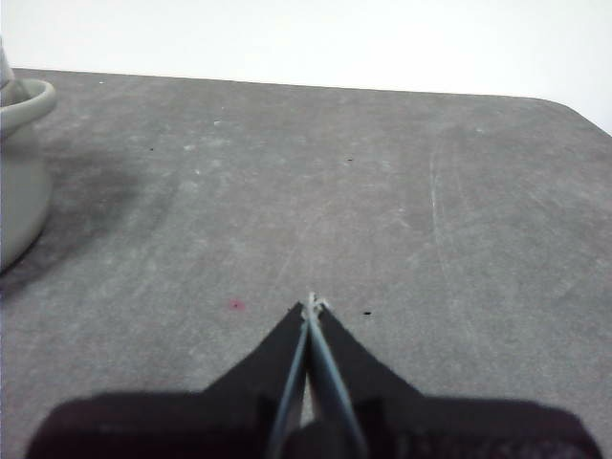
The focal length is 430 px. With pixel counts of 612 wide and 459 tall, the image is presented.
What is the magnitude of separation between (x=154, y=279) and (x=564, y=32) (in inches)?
27.78

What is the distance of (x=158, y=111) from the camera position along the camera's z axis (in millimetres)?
585

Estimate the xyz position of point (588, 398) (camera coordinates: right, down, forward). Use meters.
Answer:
(0.159, 0.099, 0.250)

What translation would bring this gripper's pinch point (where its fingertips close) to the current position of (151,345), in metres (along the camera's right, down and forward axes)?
(-0.098, 0.045, 0.127)

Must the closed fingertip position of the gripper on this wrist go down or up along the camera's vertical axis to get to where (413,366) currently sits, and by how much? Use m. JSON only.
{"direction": "down", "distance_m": 0.058}

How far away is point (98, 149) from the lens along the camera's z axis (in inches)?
18.85

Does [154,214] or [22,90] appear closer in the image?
[22,90]

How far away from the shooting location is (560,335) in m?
0.289

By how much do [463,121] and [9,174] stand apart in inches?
21.75

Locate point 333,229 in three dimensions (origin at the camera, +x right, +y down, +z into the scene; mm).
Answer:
(17, 1, 378)

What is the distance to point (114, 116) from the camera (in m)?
0.562

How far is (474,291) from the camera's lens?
0.320 m

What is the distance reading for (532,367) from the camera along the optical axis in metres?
0.266

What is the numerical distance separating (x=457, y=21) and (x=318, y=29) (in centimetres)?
21.3

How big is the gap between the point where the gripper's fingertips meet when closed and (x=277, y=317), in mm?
159

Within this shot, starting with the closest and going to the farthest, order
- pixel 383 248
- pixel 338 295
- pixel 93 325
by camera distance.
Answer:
pixel 93 325 < pixel 338 295 < pixel 383 248

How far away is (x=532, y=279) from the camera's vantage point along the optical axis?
1.099 ft

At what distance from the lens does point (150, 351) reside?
0.258 m

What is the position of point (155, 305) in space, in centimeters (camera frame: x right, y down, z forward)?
(-10.6, 5.2, 28.9)

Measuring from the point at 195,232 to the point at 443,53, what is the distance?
1.750ft

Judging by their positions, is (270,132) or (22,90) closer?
(22,90)

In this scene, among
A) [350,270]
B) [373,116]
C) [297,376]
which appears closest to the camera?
[297,376]

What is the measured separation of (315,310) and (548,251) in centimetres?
31.7

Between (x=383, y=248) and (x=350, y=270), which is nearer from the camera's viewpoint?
(x=350, y=270)

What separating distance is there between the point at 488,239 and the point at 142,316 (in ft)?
0.933

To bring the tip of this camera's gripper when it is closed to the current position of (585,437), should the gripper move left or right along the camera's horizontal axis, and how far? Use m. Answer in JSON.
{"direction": "right", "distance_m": 0.034}

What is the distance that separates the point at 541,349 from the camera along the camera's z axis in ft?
0.913
